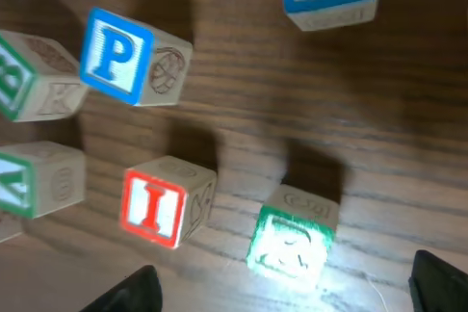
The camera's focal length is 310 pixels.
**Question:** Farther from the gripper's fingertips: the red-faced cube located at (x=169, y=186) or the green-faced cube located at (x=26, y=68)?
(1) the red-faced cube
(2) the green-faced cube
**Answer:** 2

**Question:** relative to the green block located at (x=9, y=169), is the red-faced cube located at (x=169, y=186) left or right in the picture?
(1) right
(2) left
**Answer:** 1

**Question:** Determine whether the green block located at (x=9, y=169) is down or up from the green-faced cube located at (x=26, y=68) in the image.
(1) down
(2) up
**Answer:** 1

